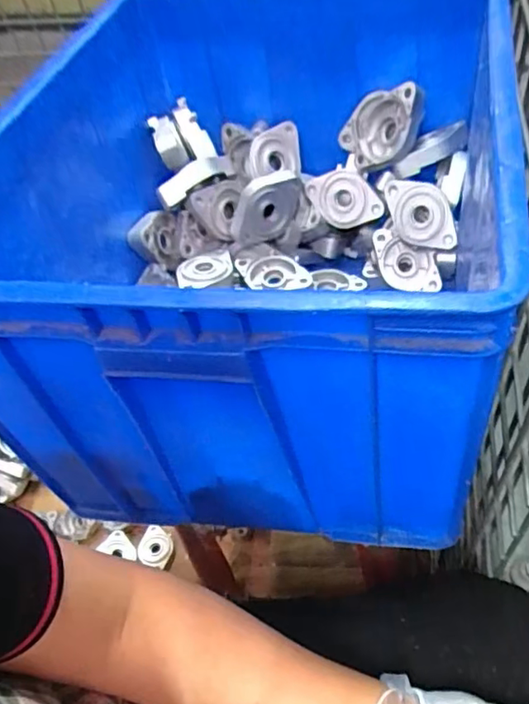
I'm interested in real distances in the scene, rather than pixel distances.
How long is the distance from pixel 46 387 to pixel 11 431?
0.275 ft

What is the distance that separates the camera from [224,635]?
33.9 centimetres

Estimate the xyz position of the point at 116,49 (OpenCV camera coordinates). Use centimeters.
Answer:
(-14.9, -30.4, 71.9)

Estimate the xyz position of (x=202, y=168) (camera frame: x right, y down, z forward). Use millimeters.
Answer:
(-64, -194, 727)

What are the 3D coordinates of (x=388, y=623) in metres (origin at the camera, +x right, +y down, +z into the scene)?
(0.105, 0.232, 0.431)

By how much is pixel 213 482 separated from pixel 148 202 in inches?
14.88

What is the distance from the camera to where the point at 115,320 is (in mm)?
370

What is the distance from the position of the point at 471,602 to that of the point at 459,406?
0.703 feet

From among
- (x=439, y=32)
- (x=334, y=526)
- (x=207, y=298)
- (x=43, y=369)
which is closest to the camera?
(x=207, y=298)

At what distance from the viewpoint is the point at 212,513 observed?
54.0cm

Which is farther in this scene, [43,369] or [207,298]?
[43,369]

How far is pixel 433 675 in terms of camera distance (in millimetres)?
399

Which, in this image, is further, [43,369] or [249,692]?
[43,369]

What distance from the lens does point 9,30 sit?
1.204 meters

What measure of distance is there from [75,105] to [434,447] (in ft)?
1.735

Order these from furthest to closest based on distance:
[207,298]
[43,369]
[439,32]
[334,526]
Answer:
[439,32], [334,526], [43,369], [207,298]

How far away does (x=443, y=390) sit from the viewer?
346 mm

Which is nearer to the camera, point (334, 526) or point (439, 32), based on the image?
point (334, 526)

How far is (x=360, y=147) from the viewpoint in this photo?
0.742m

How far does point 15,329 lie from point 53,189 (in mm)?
337

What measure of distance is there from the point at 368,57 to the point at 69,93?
0.340 meters

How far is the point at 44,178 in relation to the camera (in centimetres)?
67.7

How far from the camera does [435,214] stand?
0.694 metres
